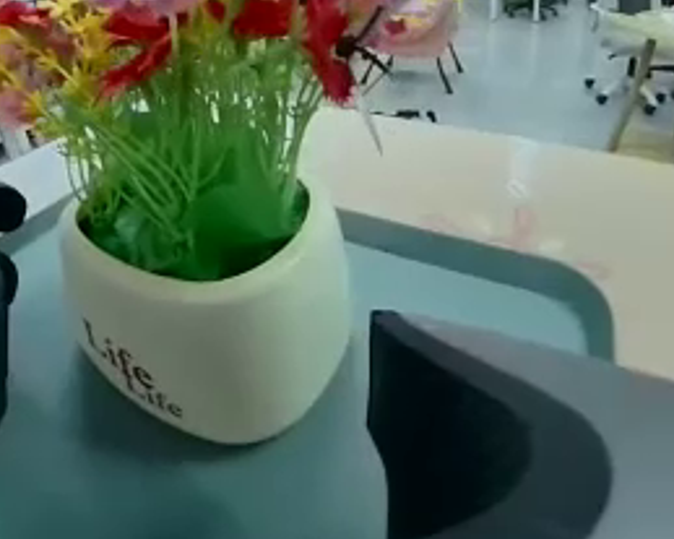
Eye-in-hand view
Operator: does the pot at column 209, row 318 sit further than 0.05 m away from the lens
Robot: yes
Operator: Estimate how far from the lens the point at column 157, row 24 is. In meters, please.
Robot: 0.08 m
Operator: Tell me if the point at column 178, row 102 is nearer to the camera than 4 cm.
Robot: no
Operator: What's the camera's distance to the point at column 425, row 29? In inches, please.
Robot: 88 in
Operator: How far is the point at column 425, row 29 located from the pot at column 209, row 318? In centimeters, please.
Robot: 263 cm
